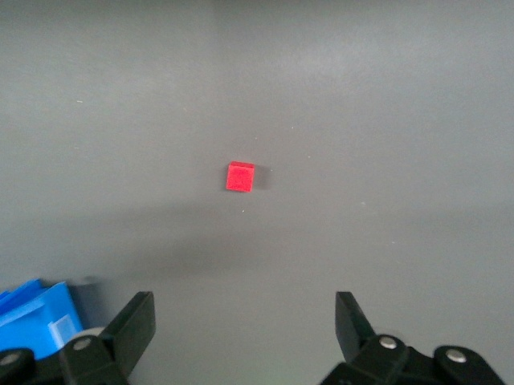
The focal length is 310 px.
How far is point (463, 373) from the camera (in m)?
0.088
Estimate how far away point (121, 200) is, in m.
0.495
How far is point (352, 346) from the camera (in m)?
0.119
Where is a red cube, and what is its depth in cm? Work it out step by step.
Position in the image: (239, 178)
Edges: (238, 190), (242, 162)
Apparent size = sqrt((242 - 238)^2 + (190 - 162)^2) = 28 px
Physical size ≈ 4.1 cm
Depth = focal length * physical size / apparent size = 310 * 4.1 / 28 = 45.4 cm
